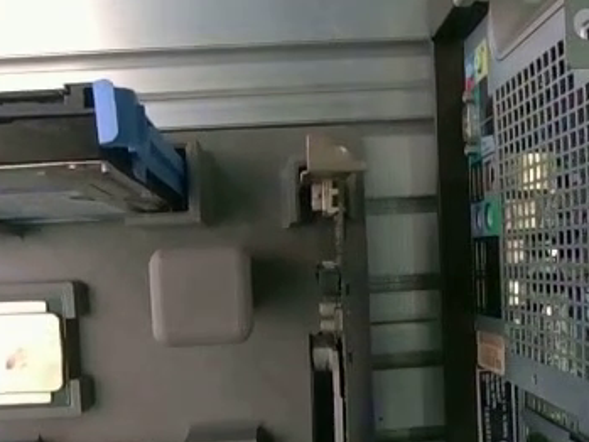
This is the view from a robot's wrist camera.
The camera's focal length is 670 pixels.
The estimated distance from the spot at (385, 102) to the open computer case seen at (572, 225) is 15 cm.
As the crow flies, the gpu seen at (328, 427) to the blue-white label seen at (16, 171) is 15 cm.
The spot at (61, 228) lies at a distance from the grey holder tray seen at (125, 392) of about 9 cm.
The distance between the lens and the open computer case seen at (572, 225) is 22 cm.
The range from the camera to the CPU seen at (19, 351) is 31 cm.
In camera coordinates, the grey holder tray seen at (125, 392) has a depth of 33 cm.
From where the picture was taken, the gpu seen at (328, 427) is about 25 cm away.
